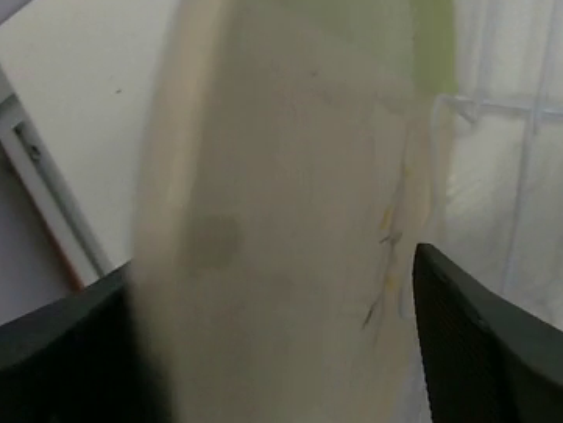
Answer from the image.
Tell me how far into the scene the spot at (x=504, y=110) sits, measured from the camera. around 11.1 in
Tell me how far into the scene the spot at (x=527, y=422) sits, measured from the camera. around 2.8 in
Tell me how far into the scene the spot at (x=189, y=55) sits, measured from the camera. around 3.5 in
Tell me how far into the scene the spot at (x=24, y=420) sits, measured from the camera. around 3.0 in
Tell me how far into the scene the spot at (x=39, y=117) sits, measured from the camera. around 13.5 in
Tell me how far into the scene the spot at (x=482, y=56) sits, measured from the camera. around 11.2 in
